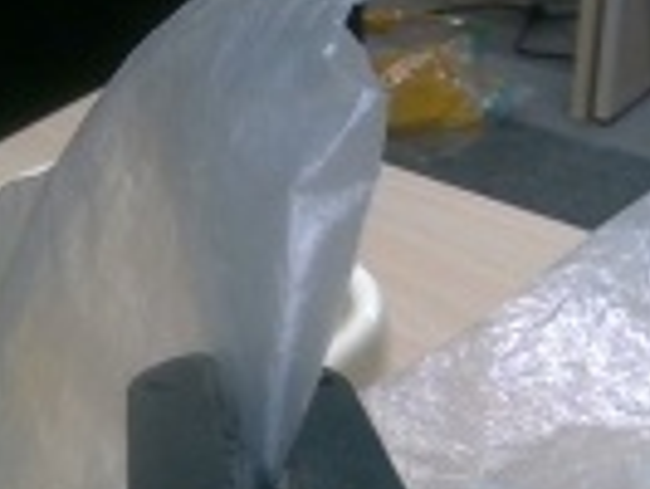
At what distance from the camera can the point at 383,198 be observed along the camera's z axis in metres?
0.611

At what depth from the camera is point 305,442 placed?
9.1 cm

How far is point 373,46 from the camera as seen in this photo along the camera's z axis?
2201 millimetres

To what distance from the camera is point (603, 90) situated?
6.149 ft
